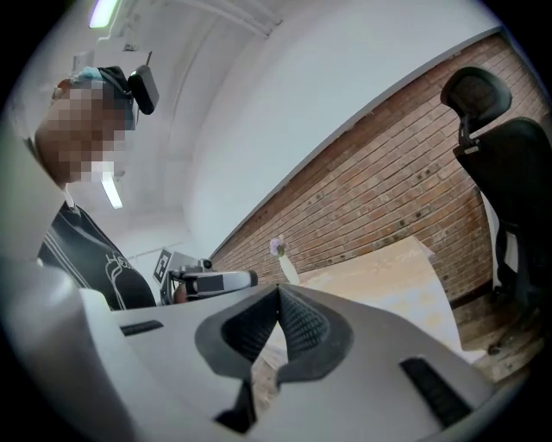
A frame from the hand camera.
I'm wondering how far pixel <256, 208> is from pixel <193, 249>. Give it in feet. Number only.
9.1
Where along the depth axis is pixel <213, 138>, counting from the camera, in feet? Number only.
4.8
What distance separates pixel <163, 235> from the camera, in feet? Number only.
8.7
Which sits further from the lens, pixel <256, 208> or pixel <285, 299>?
pixel <256, 208>
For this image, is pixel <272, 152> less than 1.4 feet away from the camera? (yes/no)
No
